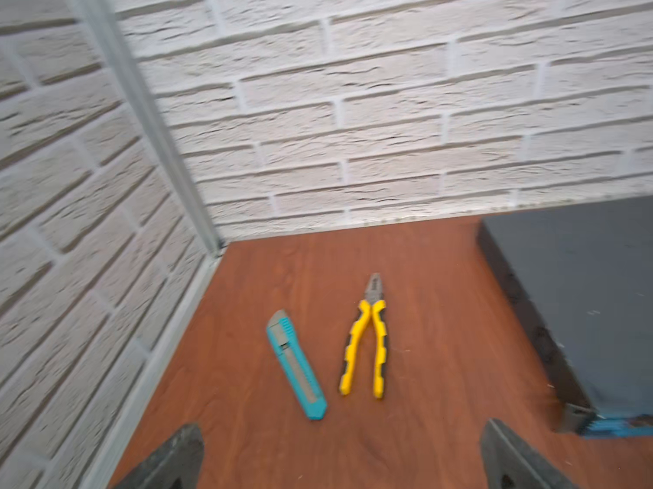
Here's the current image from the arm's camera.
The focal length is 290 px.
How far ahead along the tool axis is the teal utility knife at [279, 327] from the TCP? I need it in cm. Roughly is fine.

about 26 cm

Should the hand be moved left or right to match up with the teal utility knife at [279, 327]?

left

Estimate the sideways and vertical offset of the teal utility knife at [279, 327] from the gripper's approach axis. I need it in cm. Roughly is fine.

left: 9 cm and down: 16 cm

